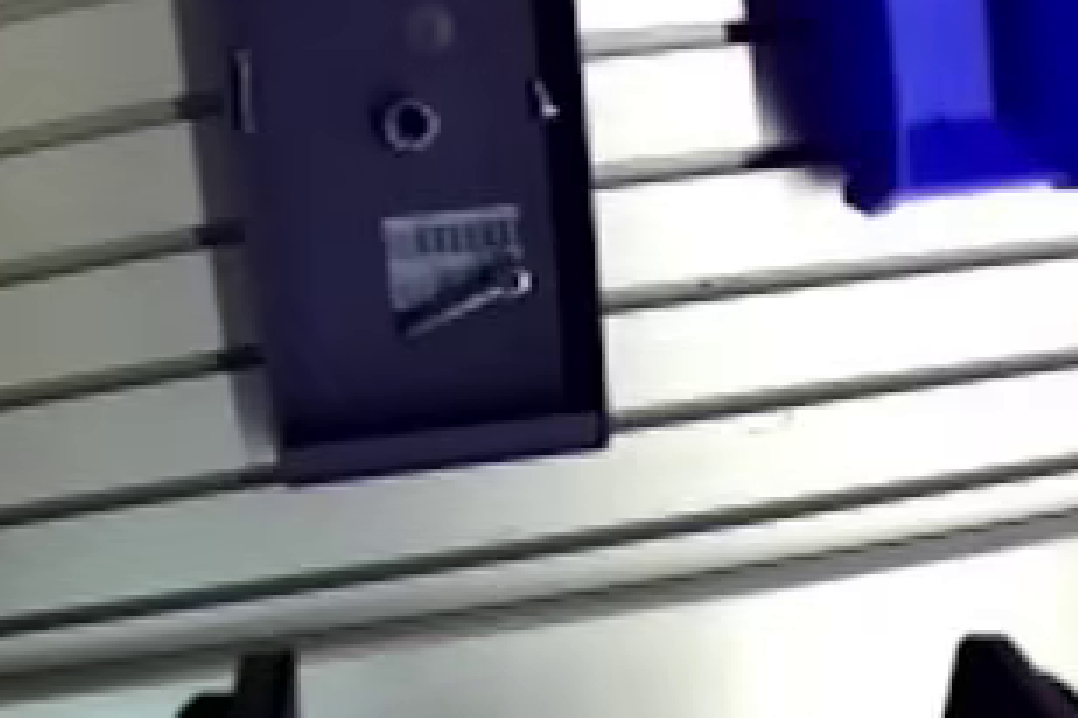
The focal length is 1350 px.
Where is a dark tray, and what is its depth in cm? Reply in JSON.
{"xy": [316, 355], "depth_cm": 51.2}
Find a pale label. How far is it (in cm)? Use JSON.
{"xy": [439, 239], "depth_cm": 49.6}
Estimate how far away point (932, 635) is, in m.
0.571
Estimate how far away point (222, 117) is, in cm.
48.1
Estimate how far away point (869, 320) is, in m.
0.518
